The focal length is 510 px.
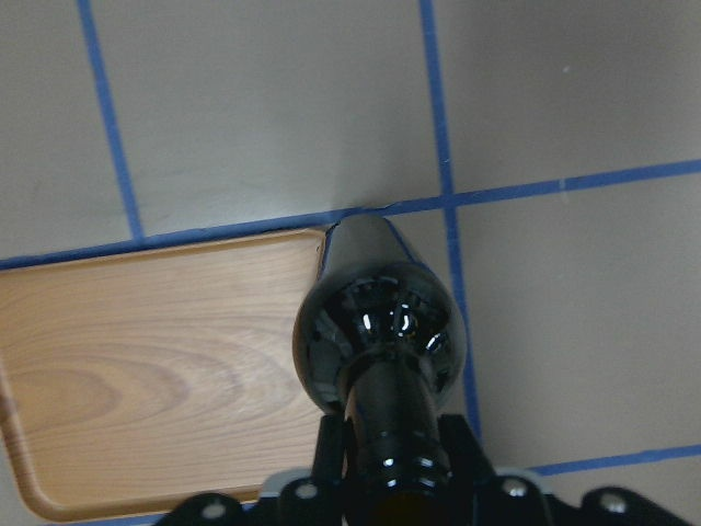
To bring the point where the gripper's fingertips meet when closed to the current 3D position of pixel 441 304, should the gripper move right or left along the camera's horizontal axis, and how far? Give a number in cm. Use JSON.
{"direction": "right", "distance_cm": 2.4}

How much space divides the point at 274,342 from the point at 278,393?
4.5cm

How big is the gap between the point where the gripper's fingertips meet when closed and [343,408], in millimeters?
36

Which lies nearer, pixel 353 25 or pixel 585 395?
pixel 353 25

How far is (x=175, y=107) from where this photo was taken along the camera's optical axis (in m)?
0.377

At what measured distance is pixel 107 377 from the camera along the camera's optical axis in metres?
0.417

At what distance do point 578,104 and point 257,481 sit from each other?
40.0 centimetres

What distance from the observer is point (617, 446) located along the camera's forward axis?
1.416 ft

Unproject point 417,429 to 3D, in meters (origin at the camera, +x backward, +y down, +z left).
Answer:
(-0.144, 0.048, -0.018)

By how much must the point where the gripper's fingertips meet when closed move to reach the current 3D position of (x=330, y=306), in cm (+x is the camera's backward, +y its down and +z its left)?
(-4.8, -4.0, 2.2)

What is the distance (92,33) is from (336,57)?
0.178 m

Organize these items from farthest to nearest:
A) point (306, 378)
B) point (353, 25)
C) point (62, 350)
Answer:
point (62, 350) > point (353, 25) > point (306, 378)

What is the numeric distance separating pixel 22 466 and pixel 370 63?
1.444ft

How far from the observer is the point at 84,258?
0.399 metres

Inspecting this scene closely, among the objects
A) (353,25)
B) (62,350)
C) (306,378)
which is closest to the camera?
(306,378)

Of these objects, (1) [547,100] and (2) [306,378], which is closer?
(2) [306,378]

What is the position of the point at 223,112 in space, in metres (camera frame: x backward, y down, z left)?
(-0.378, -0.112, 0.098)

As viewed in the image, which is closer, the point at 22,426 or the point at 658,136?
the point at 658,136

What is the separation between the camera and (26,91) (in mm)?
375

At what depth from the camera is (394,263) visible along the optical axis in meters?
0.217

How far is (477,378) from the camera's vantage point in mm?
420

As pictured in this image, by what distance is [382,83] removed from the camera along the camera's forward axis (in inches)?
14.73

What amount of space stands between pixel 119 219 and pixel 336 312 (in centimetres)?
26.3

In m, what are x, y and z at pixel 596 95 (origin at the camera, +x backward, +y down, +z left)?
(-0.376, -0.124, -0.179)

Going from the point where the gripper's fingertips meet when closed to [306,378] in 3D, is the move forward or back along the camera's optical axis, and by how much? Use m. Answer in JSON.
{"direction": "forward", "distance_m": 0.052}

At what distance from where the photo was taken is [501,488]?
0.115m

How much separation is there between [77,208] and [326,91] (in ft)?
0.698
